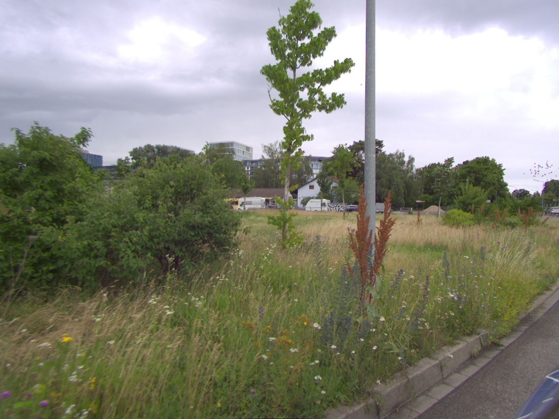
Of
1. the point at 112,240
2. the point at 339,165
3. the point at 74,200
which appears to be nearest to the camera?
the point at 112,240

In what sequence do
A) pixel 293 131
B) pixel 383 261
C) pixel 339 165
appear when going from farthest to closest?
pixel 339 165, pixel 383 261, pixel 293 131

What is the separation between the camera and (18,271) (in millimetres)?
4322

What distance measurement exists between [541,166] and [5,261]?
2139 inches

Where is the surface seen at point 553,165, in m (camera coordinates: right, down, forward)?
(32.70, -5.05, 41.38)

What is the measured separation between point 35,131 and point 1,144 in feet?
2.64

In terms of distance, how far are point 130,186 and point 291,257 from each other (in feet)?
11.7

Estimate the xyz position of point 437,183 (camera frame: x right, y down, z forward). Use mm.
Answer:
(14539, -2329, 31859)

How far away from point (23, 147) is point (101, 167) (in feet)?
4.77

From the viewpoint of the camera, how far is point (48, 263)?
15.0ft

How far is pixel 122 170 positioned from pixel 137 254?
1.75 meters

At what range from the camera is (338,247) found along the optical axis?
670cm

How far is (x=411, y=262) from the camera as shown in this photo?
7583 millimetres

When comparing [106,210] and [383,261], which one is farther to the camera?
[383,261]

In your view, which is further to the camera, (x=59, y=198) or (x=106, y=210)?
(x=59, y=198)

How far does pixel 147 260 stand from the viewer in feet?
18.5

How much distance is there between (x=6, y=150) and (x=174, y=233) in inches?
96.1

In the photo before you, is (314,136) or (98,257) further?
(314,136)

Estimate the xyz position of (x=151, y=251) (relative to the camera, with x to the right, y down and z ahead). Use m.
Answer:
(-1.86, 0.59, 5.07)

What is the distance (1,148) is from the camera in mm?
4592

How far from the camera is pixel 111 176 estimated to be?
5559mm

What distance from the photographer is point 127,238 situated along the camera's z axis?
4.18 m

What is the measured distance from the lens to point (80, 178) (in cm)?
527
